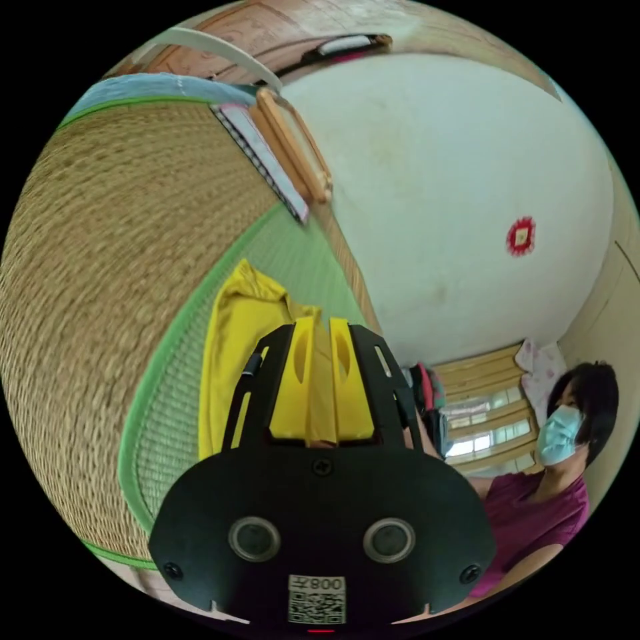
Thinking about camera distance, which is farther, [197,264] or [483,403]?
[483,403]

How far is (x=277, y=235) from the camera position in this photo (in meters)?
0.35

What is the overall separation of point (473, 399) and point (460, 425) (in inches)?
12.85

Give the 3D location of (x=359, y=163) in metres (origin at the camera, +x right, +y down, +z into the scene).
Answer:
(0.153, -0.697, 0.619)

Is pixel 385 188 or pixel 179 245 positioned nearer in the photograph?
pixel 179 245

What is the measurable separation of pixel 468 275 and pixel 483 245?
9.58 inches

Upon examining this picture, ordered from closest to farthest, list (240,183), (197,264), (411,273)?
(197,264), (240,183), (411,273)

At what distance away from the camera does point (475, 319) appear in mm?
1357

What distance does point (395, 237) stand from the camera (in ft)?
2.98

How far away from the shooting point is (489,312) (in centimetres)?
125.8

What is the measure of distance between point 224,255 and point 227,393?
6.66 inches

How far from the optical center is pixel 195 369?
0.484ft

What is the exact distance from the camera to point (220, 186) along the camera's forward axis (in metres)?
0.21

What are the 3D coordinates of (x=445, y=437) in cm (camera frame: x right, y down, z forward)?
(103.7, 95.5, 123.8)

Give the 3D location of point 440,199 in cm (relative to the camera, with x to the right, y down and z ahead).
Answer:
(56.5, -61.5, 68.1)

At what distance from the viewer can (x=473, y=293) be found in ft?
3.71

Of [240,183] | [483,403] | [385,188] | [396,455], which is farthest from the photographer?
[483,403]

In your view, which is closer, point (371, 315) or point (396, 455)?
point (396, 455)

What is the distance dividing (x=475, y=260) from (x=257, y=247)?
1.27m

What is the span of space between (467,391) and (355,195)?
7.107 feet

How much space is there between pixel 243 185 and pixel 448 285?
131.9cm

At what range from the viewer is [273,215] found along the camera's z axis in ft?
1.12

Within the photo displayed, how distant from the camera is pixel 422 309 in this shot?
1.34 m
